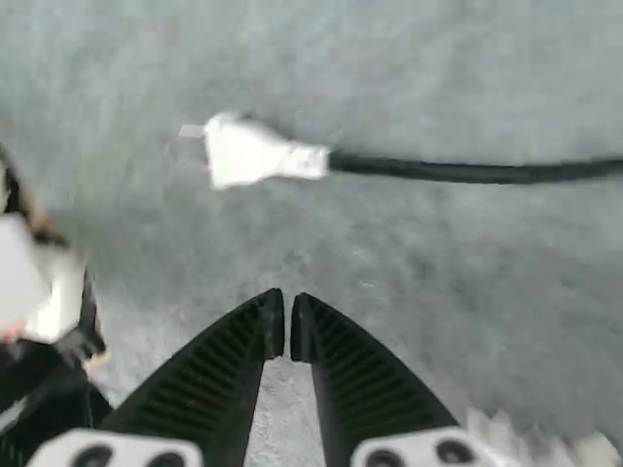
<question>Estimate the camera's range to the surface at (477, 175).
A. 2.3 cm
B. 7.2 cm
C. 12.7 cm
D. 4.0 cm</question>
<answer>C</answer>
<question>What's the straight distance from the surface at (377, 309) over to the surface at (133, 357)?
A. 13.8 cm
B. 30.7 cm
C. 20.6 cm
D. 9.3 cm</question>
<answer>A</answer>
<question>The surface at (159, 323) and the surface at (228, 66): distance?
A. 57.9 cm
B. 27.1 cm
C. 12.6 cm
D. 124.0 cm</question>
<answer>C</answer>
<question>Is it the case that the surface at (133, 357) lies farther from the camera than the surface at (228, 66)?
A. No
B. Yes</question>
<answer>B</answer>
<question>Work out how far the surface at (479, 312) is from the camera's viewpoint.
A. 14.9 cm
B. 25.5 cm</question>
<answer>A</answer>
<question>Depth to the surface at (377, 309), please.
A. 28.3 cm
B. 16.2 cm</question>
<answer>B</answer>
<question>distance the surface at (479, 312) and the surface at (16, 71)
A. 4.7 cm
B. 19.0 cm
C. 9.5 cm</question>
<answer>B</answer>
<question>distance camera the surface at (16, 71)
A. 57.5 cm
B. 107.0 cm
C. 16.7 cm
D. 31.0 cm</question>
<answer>C</answer>
